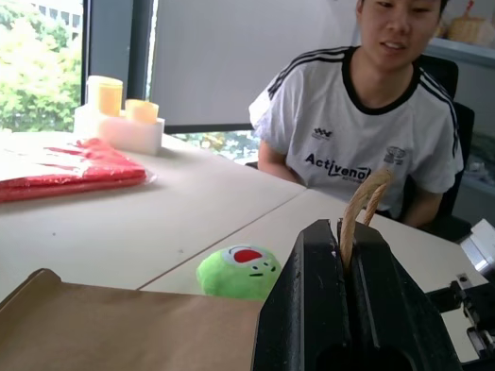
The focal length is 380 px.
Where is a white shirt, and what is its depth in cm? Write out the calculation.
Location: (311, 117)
Opposite edges: (296, 59), (429, 191)
Apparent size = sqrt((429 - 296)^2 + (191 - 59)^2) = 187 px
True size: about 44.5 cm
Depth = focal length * true size / apparent size = 380 * 44.5 / 187 = 90.4 cm
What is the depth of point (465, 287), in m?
0.281
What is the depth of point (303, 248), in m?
0.075
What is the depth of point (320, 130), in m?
0.874
